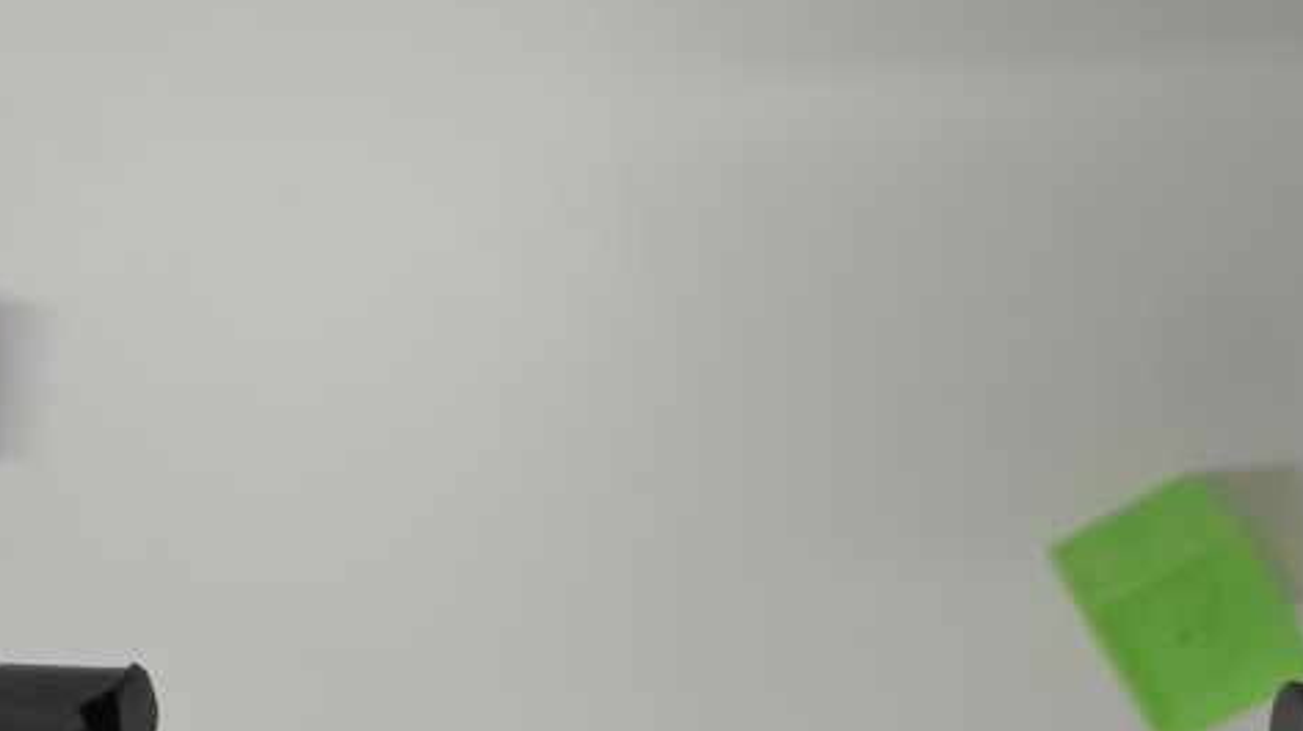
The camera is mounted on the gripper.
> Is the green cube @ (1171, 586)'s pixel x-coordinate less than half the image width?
no
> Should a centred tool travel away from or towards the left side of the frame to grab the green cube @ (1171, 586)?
away from
